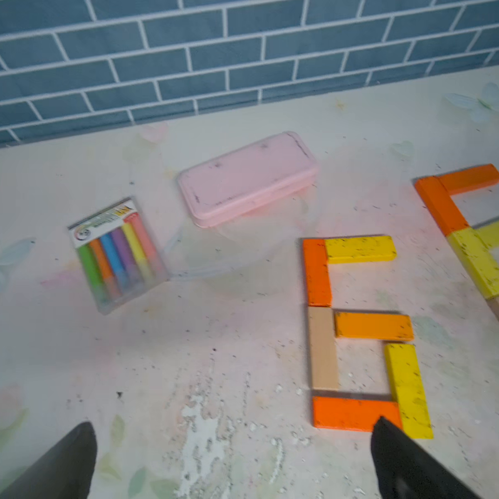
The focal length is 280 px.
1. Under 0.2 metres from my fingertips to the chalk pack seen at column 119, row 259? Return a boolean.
False
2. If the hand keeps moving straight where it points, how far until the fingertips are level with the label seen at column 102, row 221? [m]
0.328 metres ahead.
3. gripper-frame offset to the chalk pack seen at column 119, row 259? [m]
Go 0.155 metres left, 0.076 metres down and 0.280 metres forward.
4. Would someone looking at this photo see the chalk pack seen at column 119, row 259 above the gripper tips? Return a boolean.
True.
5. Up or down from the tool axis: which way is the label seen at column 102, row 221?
To aim directly at the label seen at column 102, row 221, the end effector must shift, in its own frame, down.
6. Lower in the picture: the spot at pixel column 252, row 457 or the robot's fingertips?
In the picture, the spot at pixel column 252, row 457 appears lower than the robot's fingertips.
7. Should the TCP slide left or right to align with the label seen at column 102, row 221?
Left for the label seen at column 102, row 221.
